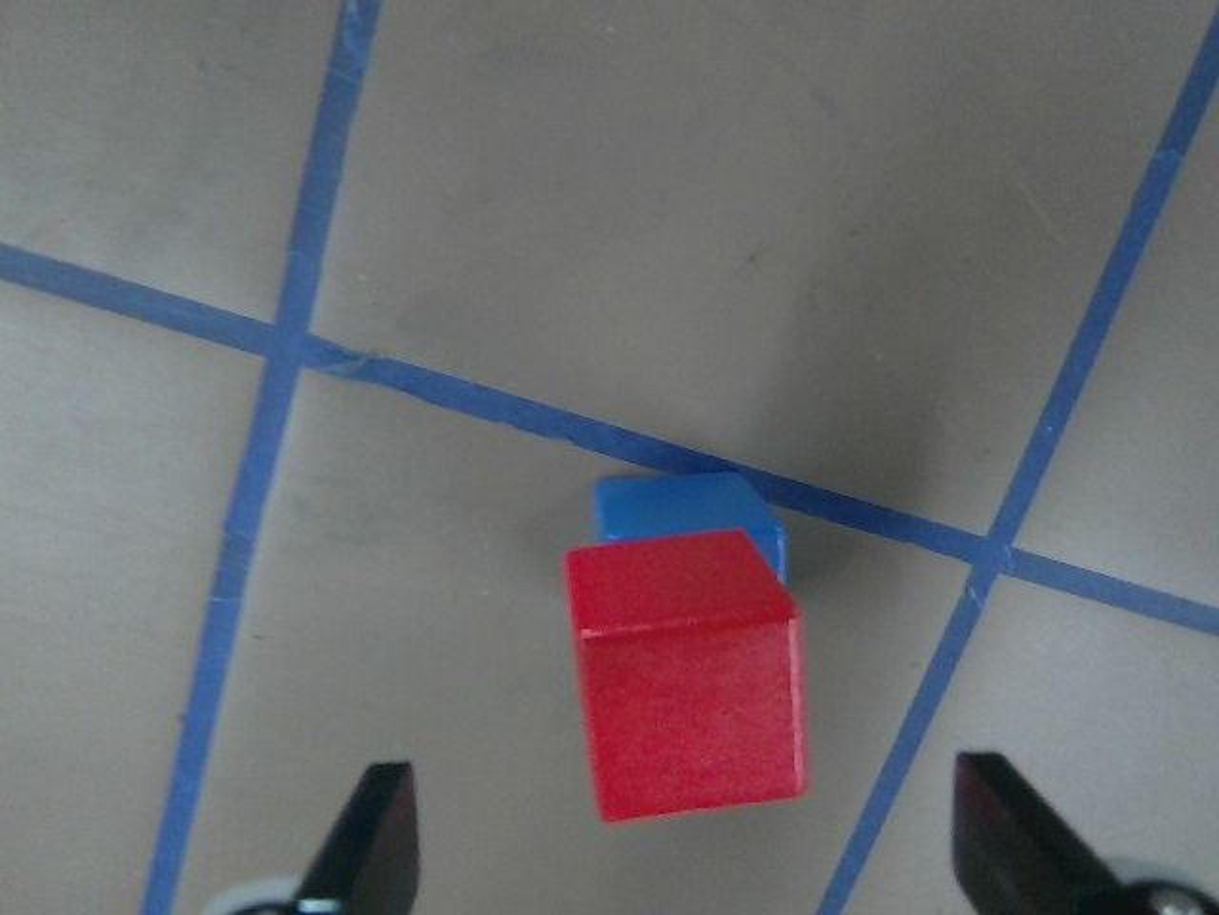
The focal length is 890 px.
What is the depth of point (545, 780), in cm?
30.8
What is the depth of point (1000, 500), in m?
0.295
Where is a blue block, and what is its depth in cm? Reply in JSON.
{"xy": [637, 506], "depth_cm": 25.6}
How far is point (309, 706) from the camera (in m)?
0.291
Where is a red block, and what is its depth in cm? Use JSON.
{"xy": [688, 624], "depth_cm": 19.0}
